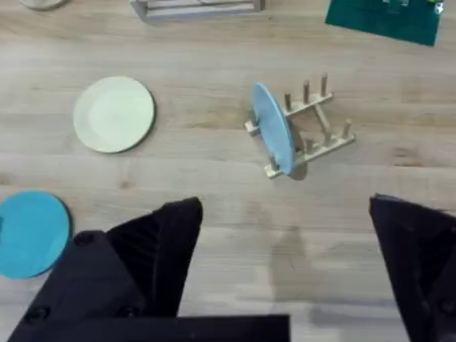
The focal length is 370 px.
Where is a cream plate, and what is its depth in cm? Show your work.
Location: (115, 114)
Opposite edges: (73, 114), (155, 114)
Apparent size = 155 − 73 = 82 px
Physical size ≈ 12.0 cm
Depth = focal length × physical size ÷ apparent size = 370 × 12.0 ÷ 82 = 54.1 cm
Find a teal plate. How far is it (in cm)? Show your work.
Location: (25, 235)
Opposite edges: (1, 275), (49, 194)
Apparent size = √((49 − 1)² + (275 − 194)²) = 94 px
Physical size ≈ 11.7 cm
Depth = focal length × physical size ÷ apparent size = 370 × 11.7 ÷ 94 = 46.1 cm
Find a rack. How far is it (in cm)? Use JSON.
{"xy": [303, 132], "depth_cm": 51.1}
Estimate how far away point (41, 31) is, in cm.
56.7
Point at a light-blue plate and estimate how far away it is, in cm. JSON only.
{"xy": [271, 129], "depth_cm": 45.8}
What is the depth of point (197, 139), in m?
0.516
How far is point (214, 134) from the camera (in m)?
0.517
